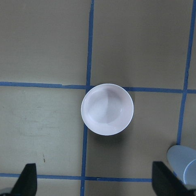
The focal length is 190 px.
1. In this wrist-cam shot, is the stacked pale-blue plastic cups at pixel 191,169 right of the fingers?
Yes
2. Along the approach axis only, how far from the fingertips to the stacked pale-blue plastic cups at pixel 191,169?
208 millimeters
